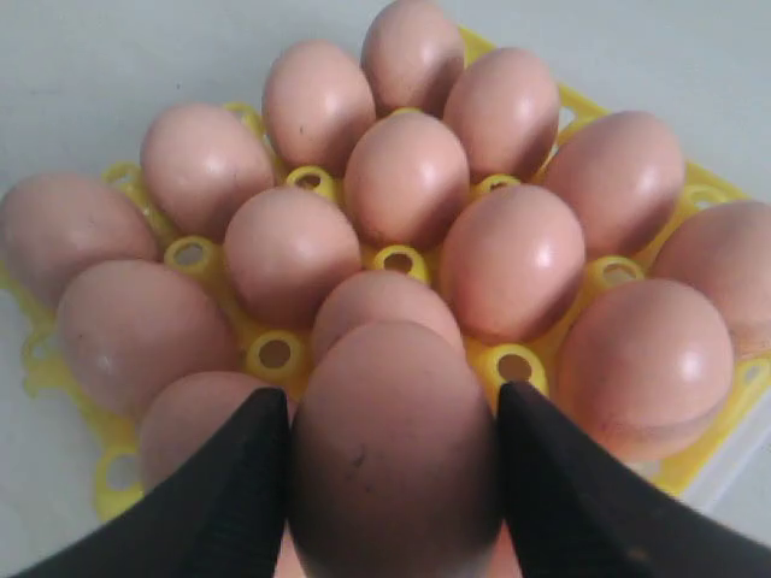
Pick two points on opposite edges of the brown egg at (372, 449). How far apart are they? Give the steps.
True span ≈ 3.5 cm
Edges: (293, 449), (493, 449)
Apparent span = 493 - 293 = 200 px
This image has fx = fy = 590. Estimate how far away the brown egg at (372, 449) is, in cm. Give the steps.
Distance from the camera = focal length · true span / apparent span = 590 · 3.5 / 200 = 10.3 cm
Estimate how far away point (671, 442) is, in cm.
14.8
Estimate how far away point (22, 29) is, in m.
0.34
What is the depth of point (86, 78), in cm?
31.8
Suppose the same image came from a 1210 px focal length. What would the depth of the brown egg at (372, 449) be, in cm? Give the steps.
Distance from the camera = focal length · true span / apparent span = 1210 · 3.5 / 200 = 21.2 cm
